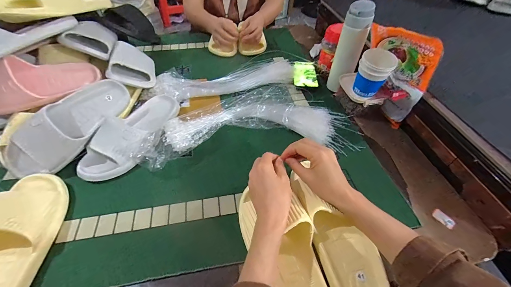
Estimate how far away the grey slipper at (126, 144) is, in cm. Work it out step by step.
Edge pixels: (165, 95), (85, 180)
True size parallel to the image plane ≈ 26.6 cm
Size in pixels = √((165 - 85)² + (180 - 95)²) = 117 px
Focal length ≈ 230 px
Depth = focal length × true size / size in pixels = 230 × 26.6 / 117 = 52.3 cm
